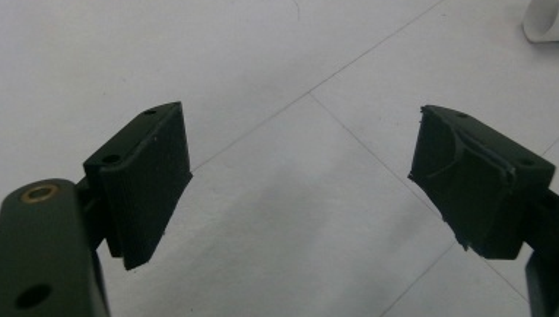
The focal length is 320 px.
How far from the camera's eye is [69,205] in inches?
2.59

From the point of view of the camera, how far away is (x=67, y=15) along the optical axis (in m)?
0.187

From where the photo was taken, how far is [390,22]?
0.174 metres

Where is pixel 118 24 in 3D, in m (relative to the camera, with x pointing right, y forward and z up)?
(-0.094, 0.182, 0.079)

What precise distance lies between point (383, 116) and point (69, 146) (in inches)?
5.81

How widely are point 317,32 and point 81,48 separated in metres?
0.132

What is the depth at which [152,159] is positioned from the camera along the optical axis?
0.082 m

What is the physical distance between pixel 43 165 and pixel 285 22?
141 millimetres

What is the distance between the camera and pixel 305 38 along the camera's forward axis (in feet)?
0.561

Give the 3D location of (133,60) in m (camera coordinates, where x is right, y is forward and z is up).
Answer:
(-0.079, 0.169, 0.053)

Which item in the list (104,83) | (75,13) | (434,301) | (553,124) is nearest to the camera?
(434,301)

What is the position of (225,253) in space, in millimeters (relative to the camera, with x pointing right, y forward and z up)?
(-21, 123, -37)

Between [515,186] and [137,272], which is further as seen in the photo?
[137,272]

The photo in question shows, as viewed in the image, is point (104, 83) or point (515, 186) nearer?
point (515, 186)

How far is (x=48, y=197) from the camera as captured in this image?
68 millimetres

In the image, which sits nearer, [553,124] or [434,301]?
[434,301]

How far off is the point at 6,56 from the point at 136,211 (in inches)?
6.65

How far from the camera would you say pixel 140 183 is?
0.252ft

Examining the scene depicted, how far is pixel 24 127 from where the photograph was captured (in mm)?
152

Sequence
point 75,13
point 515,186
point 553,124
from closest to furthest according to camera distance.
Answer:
point 515,186 → point 553,124 → point 75,13

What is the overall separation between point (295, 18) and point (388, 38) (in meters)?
0.053

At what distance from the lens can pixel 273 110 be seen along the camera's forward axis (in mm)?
152

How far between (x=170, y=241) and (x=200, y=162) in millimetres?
36
